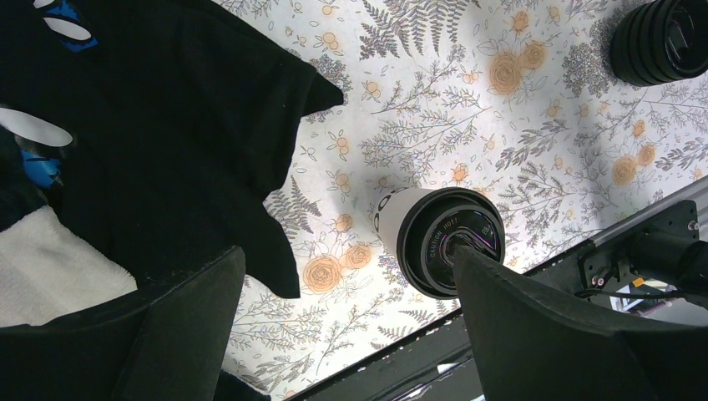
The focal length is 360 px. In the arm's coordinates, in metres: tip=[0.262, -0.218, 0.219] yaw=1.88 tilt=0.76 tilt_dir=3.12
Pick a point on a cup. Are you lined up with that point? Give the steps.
Cup: at (428, 220)
Spot straight below the gripper: (290, 191)
Gap right in the picture ≈ 0.084 m
Gap up in the picture ≈ -0.010 m
Picture right, in the arm's axes = (cos(yaw), sin(yaw)) = (cos(1.88), sin(1.88)) = (-0.304, 0.953)
Picture up, in the arm's axes = (-sin(yaw), cos(yaw)) = (-0.953, -0.304)
Move = gap right × picture right + gap up × picture up = 0.084 × (-0.304, 0.953) + (-0.010) × (-0.953, -0.304) = (-0.016, 0.083) m
New position = tip + move = (0.262, -0.218) + (-0.016, 0.083) = (0.246, -0.135) m
Length of the move = √((-0.016)² + 0.083²) = 0.085 m
Lined up (within 0.02 m)? 0.085 ≥ 0.02, so no
